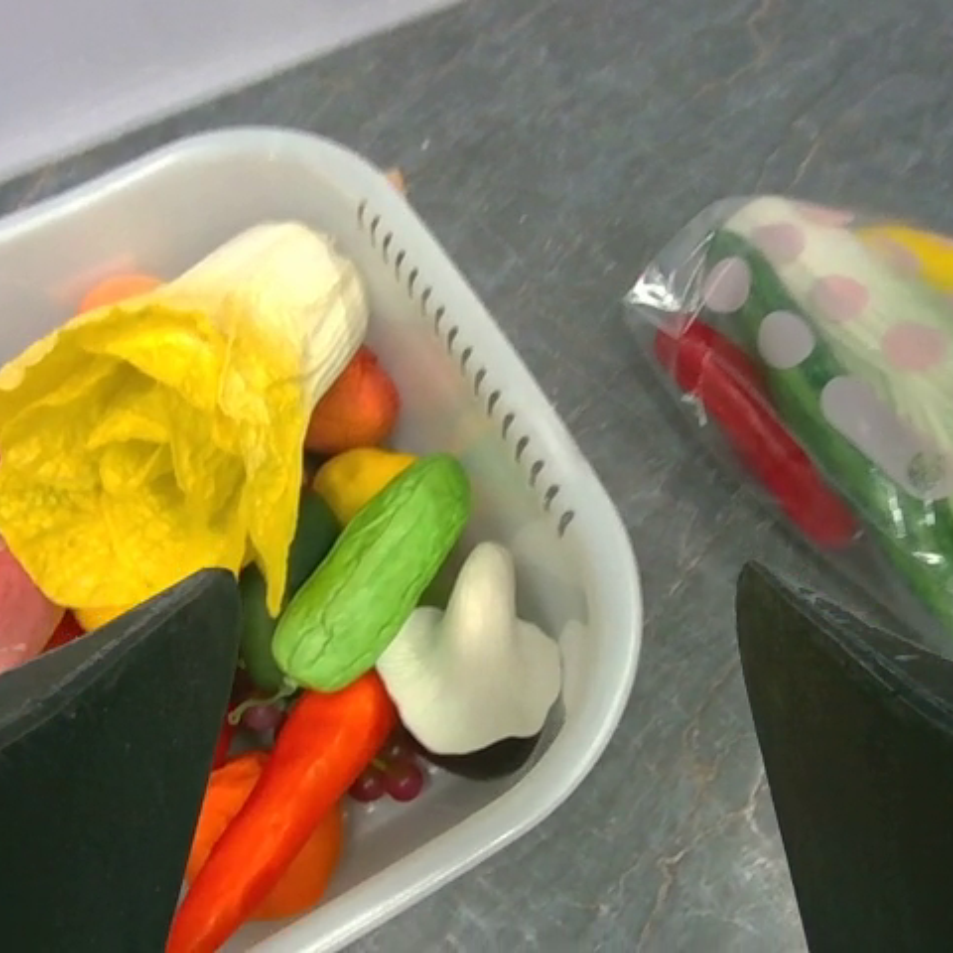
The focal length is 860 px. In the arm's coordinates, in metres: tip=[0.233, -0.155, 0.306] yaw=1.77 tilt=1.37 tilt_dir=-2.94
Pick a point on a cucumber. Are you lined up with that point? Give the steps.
Cucumber: at (356, 600)
Where the gripper would land if lowered straight down: (503, 784)
Offset right in the picture ≈ -0.058 m
Offset up in the picture ≈ 0.064 m
Picture right, in the arm's axes = (cos(yaw), sin(yaw)) = (cos(1.77), sin(1.77)) = (-0.198, 0.980)
Picture up, in the arm's axes = (-sin(yaw), cos(yaw)) = (-0.980, -0.198)
Move = offset right × picture right + offset up × picture up = -0.058 × (-0.198, 0.980) + 0.064 × (-0.980, -0.198) = (-0.051, -0.070) m
New position = tip + move = (0.233, -0.155) + (-0.051, -0.070) = (0.182, -0.225) m
Length of the move = √((-0.051)² + (-0.070)²) = 0.087 m
Lined up (within 0.02 m)? 0.087 ≥ 0.02, so no
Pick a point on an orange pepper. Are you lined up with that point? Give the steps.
Orange pepper: at (304, 882)
Where the gripper would land if lowered straight down: (503, 784)
Offset right in the picture ≈ -0.084 m
Offset up in the picture ≈ -0.036 m
Picture right, in the arm's axes = (cos(yaw), sin(yaw)) = (cos(1.77), sin(1.77)) = (-0.198, 0.980)
Picture up, in the arm's axes = (-sin(yaw), cos(yaw)) = (-0.980, -0.198)
Move = offset right × picture right + offset up × picture up = -0.084 × (-0.198, 0.980) + (-0.036) × (-0.980, -0.198) = (0.052, -0.075) m
New position = tip + move = (0.233, -0.155) + (0.052, -0.075) = (0.285, -0.230) m
Length of the move = √(0.052² + (-0.075)²) = 0.091 m
Lined up (within 0.02 m)? 0.091 ≥ 0.02, so no
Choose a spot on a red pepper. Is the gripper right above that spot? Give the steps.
Red pepper: at (701, 358)
Where the gripper would land if lowered straight down: (503, 784)
Offset right in the picture ≈ 0.098 m
Offset up in the picture ≈ 0.189 m
Picture right, in the arm's axes = (cos(yaw), sin(yaw)) = (cos(1.77), sin(1.77)) = (-0.198, 0.980)
Picture up, in the arm's axes = (-sin(yaw), cos(yaw)) = (-0.980, -0.198)
Move = offset right × picture right + offset up × picture up = 0.098 × (-0.198, 0.980) + 0.189 × (-0.980, -0.198) = (-0.205, 0.059) m
New position = tip + move = (0.233, -0.155) + (-0.205, 0.059) = (0.028, -0.096) m
Length of the move = √((-0.205)² + 0.059²) = 0.213 m
Lined up (within 0.02 m)? 0.213 ≥ 0.02, so no
